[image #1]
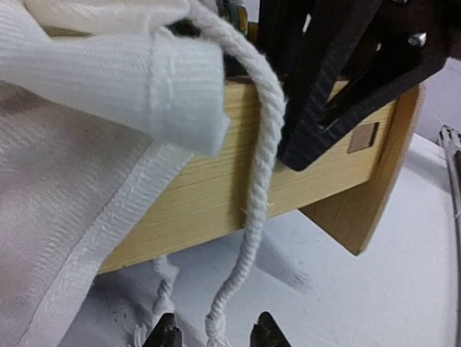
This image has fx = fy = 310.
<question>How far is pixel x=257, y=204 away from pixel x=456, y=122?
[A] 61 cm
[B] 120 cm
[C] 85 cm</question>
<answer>A</answer>
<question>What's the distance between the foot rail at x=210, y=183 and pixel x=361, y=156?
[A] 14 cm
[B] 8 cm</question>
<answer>B</answer>
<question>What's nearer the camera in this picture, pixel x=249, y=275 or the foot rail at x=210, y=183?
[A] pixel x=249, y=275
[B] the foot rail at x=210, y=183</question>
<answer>B</answer>
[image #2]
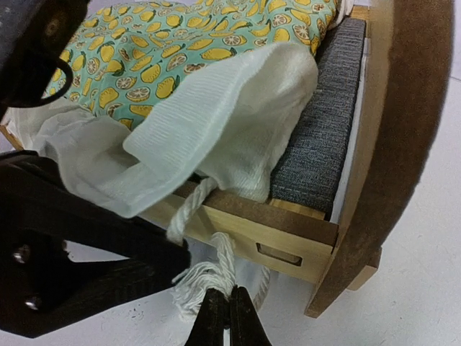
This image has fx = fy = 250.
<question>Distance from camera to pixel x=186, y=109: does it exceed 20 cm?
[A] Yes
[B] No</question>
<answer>B</answer>
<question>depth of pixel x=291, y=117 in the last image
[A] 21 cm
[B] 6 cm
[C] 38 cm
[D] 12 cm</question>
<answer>D</answer>
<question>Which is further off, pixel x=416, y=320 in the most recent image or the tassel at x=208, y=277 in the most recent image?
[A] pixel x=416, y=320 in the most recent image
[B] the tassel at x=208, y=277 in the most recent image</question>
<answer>A</answer>
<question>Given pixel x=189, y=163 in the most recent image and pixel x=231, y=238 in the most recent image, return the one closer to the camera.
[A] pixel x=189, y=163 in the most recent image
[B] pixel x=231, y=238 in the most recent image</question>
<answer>A</answer>
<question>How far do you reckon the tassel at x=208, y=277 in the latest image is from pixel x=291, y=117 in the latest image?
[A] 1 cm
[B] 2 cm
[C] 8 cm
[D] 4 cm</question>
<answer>C</answer>
